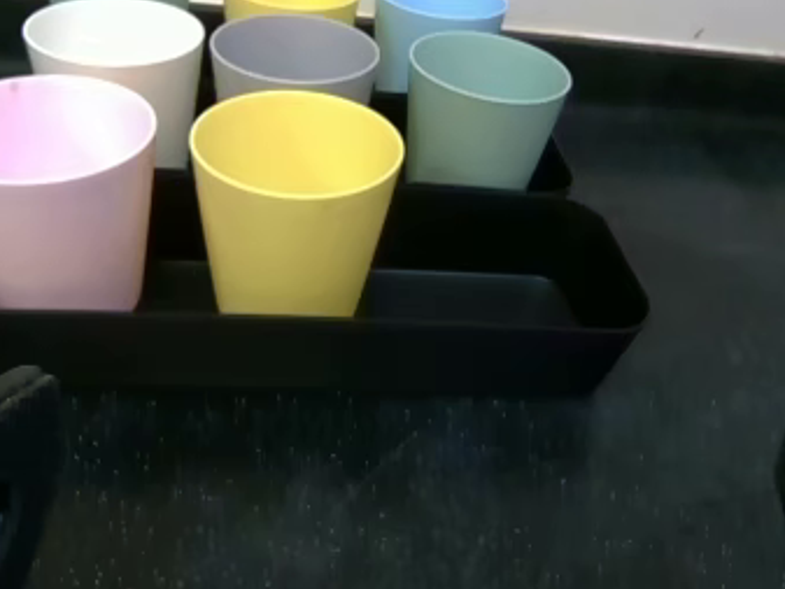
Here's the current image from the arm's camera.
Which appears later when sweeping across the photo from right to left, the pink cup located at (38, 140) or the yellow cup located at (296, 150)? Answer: the pink cup
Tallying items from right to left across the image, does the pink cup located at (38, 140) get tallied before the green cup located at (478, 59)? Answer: no
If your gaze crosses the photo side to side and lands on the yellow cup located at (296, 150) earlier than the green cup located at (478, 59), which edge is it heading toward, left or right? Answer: right
